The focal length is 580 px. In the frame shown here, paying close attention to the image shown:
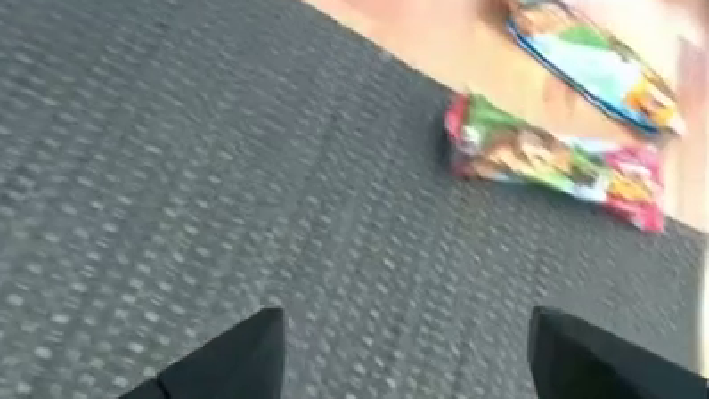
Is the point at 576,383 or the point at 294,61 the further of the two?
the point at 294,61

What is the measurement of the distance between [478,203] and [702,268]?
14.5 centimetres

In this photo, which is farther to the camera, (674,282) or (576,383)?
(674,282)

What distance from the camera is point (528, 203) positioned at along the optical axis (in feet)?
0.865

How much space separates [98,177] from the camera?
0.182 meters

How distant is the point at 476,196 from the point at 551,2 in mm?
122

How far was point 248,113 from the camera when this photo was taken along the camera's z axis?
0.216 meters

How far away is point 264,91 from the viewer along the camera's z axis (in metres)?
0.223

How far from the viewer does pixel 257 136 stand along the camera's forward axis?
21.4cm

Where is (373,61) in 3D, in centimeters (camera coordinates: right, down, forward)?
(0.8, -6.0, 25.5)

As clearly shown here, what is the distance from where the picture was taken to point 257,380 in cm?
8.3

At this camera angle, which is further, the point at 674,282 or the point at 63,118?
the point at 674,282

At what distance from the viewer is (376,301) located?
20.9 centimetres

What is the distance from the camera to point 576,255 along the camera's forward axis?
0.265 metres

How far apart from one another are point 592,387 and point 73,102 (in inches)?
6.88

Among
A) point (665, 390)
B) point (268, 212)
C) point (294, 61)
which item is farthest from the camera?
point (294, 61)

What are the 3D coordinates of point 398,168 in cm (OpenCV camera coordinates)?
(1.8, -1.2, 23.8)

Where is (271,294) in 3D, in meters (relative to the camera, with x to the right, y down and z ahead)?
(-0.028, 0.032, 0.192)

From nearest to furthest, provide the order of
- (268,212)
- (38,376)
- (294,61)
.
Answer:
(38,376) → (268,212) → (294,61)

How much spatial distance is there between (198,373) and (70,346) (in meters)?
0.105

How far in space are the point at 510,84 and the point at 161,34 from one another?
0.548 ft

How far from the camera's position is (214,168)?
0.201 metres
